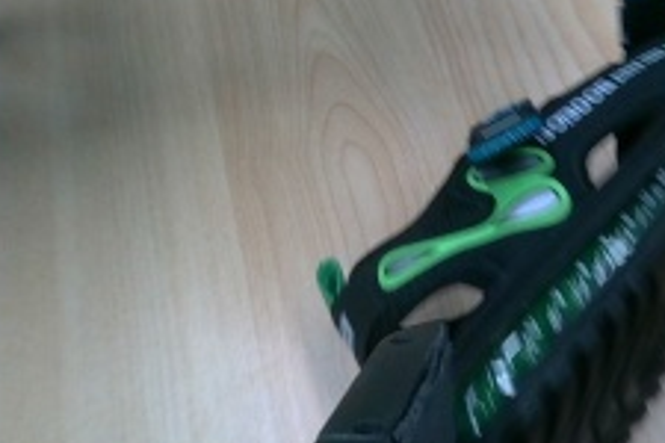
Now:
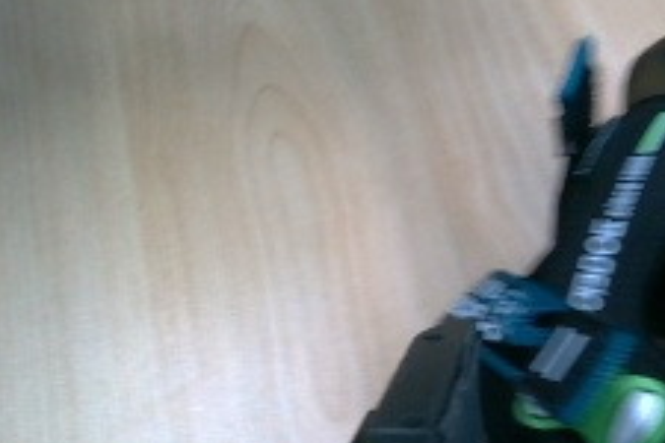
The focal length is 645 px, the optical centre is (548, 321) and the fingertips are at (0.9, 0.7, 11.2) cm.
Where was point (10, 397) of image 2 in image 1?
[139, 371]
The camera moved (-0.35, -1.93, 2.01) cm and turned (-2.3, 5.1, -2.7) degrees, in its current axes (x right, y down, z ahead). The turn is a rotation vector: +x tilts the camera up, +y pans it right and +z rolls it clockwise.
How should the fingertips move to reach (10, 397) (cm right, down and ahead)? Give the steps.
Same point in image 1: (139, 371)
Lens distortion: small
With the camera's turn undone = (139, 371) rotated by (2.3, -5.1, 2.7) degrees = (53, 325)
Parallax in y = 325 - 397 = -72 px
Pixels from centre = 325 - 321 = 4 px
Depth = (focal length * move down - pixels from centre * move ahead) / parallax = (645 * (-1.93) - 4 * 2.01) / (-72) = (-1244.85 - 8.04) / (-72) = -1252.89 / (-72) = 17.4 cm
Right of the camera: about -14.7 cm
Down from the camera: about 2.1 cm
From the fingertips = (right, down, depth) - fingertips = (-14.7, 2.1, 17.4) - (0.9, 0.7, 11.2) = (-15.6, 1.4, 6.2) cm
Between the fingers? no
